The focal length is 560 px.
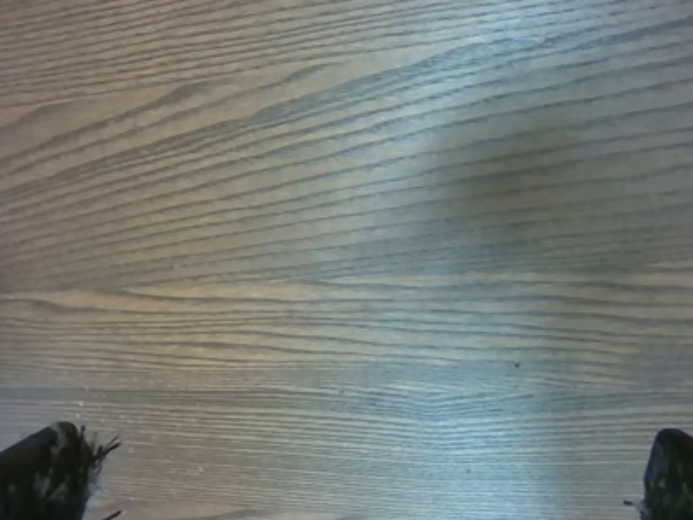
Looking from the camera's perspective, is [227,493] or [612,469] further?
[227,493]

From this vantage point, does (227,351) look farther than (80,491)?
Yes

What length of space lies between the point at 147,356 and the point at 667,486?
0.351m

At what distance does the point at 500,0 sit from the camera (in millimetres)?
268

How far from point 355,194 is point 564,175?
0.368 ft

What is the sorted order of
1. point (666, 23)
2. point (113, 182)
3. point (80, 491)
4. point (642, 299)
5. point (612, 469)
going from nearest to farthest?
1. point (80, 491)
2. point (666, 23)
3. point (642, 299)
4. point (612, 469)
5. point (113, 182)

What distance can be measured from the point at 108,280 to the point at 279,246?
12.5cm

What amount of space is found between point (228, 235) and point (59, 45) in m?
0.152

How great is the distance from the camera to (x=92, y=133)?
13.80 inches

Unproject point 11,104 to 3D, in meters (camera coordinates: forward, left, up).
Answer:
(0.361, 0.211, 0.098)

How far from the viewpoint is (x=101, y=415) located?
16.17 inches

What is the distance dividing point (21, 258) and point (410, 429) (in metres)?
0.284

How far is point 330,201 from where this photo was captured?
12.58 inches

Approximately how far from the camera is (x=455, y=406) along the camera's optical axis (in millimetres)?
333

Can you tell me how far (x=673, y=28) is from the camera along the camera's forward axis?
0.821 ft

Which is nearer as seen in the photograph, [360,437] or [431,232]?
[431,232]

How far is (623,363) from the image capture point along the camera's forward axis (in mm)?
298

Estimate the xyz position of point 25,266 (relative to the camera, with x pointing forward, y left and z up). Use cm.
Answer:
(39.2, 21.8, -0.4)

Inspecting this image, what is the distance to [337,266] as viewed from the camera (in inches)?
12.96

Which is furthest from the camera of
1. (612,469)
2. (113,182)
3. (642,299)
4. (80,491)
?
(113,182)

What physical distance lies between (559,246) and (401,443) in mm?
155

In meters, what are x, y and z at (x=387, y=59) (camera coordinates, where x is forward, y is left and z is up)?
(0.290, -0.022, 0.105)

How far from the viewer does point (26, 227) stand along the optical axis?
38.3 centimetres
